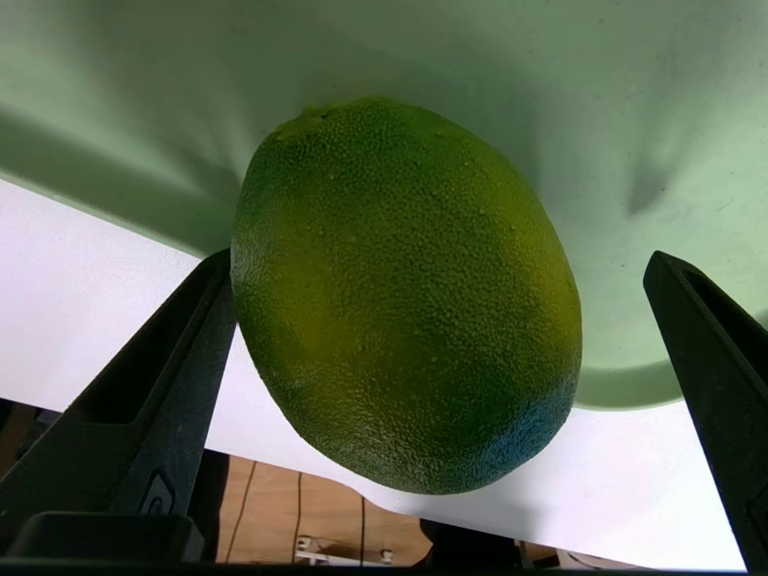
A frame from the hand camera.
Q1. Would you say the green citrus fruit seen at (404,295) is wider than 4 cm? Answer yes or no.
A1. Yes.

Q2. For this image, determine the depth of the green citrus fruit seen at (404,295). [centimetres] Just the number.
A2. 7.6

